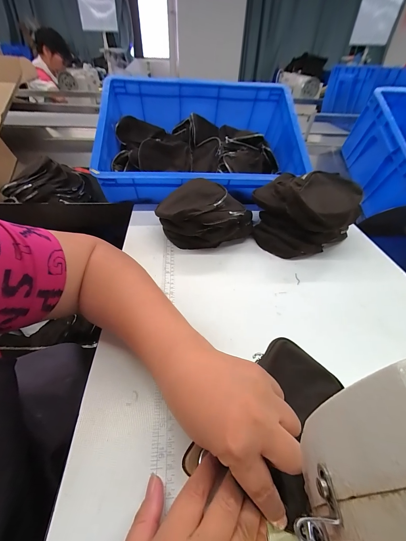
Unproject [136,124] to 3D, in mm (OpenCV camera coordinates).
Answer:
(-199, -435, 701)

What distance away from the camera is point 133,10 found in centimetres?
191.5

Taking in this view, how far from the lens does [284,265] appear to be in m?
0.44

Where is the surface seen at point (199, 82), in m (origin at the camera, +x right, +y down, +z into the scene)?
(-0.009, -0.541, 0.678)

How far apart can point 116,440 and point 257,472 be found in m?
0.14

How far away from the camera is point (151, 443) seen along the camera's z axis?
231 mm

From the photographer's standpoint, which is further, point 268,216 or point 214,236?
point 268,216

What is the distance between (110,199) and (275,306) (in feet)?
1.55

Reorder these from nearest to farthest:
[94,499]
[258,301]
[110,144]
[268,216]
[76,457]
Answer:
[94,499] < [76,457] < [258,301] < [268,216] < [110,144]

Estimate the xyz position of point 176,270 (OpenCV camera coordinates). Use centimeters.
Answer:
(-4.8, 0.0, 42.1)

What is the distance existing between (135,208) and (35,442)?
0.47 metres

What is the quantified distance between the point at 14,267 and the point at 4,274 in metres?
0.01

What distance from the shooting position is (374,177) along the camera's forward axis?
2.397ft

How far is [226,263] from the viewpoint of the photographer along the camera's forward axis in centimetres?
43.9

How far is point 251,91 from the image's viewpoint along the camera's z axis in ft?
2.32

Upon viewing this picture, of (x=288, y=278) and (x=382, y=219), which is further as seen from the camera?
(x=382, y=219)

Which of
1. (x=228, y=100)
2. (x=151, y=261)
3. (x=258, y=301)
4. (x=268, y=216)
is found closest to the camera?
(x=258, y=301)

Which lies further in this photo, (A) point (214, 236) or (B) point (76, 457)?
(A) point (214, 236)

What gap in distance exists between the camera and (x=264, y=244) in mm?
476

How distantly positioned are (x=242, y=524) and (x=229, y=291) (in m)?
0.28

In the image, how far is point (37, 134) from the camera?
844 millimetres

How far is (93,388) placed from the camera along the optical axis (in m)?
0.27

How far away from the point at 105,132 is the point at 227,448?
26.68 inches
